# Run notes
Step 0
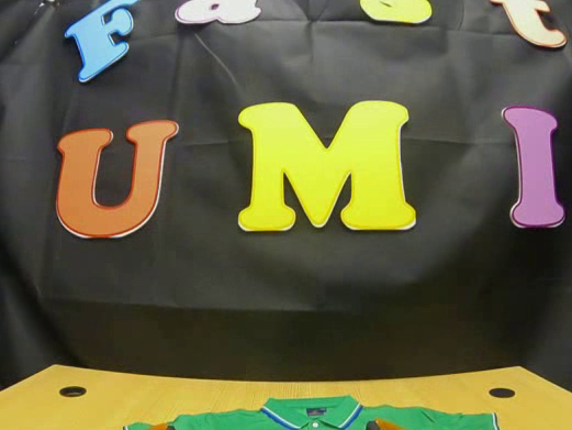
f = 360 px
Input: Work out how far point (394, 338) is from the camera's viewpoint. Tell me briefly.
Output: Roughly 63.8 centimetres.
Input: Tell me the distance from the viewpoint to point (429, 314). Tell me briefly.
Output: Roughly 64.5 centimetres from the viewpoint.
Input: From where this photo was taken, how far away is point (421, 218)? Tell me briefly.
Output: Estimated at 66.5 centimetres.
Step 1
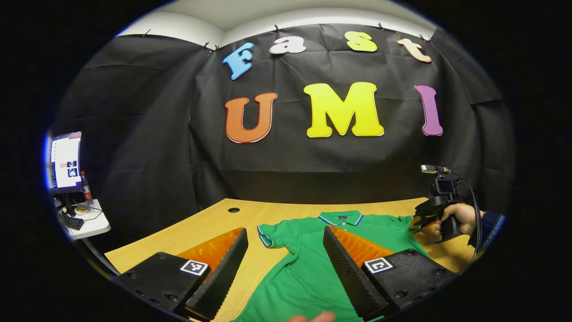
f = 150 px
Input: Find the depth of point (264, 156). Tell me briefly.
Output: About 65.0 centimetres from the camera.
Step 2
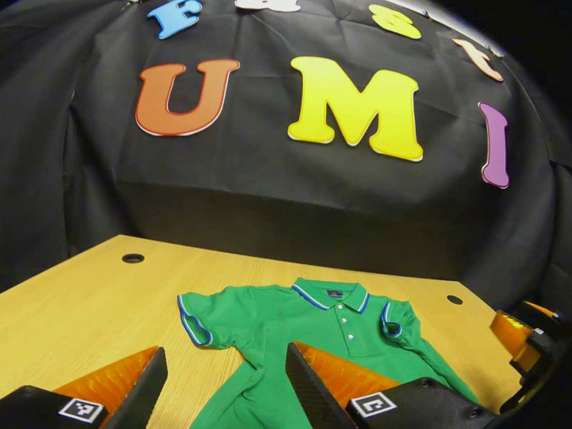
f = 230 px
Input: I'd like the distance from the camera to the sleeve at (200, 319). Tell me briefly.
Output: About 27.2 centimetres from the camera.
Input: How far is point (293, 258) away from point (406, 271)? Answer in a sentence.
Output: I get 36.7 centimetres.
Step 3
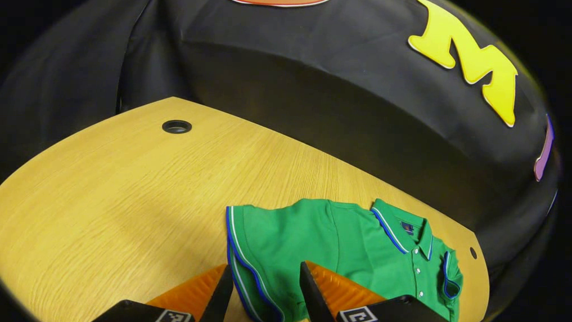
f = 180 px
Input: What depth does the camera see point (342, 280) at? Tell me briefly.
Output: 9.2 centimetres, roughly.
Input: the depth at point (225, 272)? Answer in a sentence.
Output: I'd say 10.7 centimetres.
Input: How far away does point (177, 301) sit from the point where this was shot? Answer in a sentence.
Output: It's 5.6 centimetres away.
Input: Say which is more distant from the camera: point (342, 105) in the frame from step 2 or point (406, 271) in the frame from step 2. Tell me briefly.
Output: Farther: point (406, 271) in the frame from step 2
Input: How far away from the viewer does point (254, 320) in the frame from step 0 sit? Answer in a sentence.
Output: The camera is 64.0 centimetres from point (254, 320) in the frame from step 0.
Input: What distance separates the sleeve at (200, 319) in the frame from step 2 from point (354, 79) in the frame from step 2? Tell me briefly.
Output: Around 67.2 centimetres.
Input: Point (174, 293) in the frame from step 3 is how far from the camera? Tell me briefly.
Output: Around 6.3 centimetres.
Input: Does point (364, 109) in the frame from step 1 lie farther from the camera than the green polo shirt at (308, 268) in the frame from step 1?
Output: Yes.
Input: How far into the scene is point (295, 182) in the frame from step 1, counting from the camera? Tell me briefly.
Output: Maybe 63.8 centimetres.
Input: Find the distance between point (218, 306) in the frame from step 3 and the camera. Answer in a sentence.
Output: It's 7.1 centimetres away.
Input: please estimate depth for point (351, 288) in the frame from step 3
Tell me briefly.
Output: 7.9 centimetres, roughly.
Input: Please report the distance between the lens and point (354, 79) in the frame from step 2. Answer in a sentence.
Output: Point (354, 79) in the frame from step 2 sits about 47.4 centimetres away.
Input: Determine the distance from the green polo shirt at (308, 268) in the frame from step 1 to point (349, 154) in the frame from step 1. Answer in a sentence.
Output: The distance is about 51.0 centimetres.
